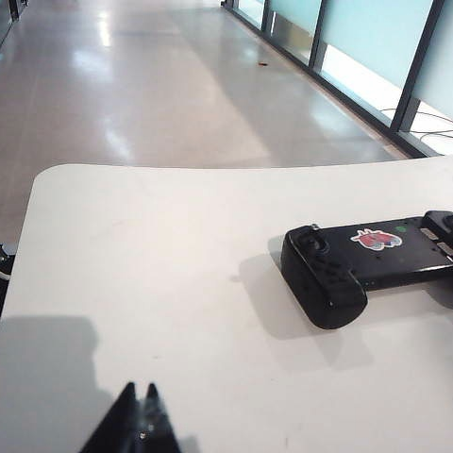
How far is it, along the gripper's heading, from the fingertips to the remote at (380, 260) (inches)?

11.3 inches

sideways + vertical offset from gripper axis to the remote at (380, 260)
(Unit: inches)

right: 7.9 inches, down: 5.9 inches

